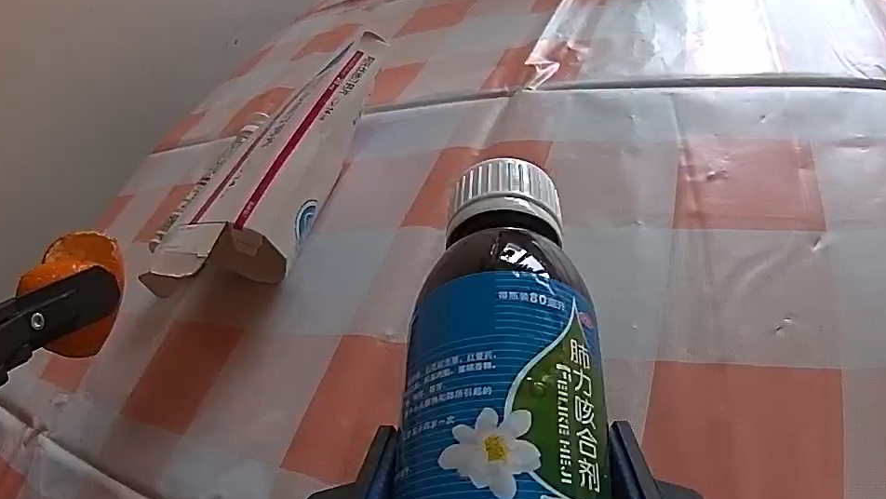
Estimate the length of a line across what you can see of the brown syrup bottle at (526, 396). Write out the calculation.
Actual size ≈ 3.7 cm
Edges: (405, 396), (603, 396)
Size in pixels = 603 - 405 = 198 px
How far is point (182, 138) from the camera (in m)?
0.421
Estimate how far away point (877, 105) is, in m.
0.209
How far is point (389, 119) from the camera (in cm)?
31.4
